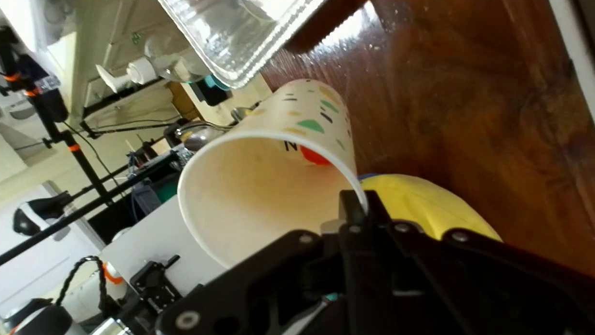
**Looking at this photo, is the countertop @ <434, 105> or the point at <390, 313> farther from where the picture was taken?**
The countertop @ <434, 105>.

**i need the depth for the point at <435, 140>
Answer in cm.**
Roughly 29.7 cm.

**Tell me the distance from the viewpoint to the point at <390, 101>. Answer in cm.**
Roughly 31.0 cm.

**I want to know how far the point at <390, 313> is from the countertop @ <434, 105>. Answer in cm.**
Roughly 23.6 cm.

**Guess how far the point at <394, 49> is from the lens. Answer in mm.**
Roughly 282 mm.

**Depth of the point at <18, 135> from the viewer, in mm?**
Roughly 3150 mm.

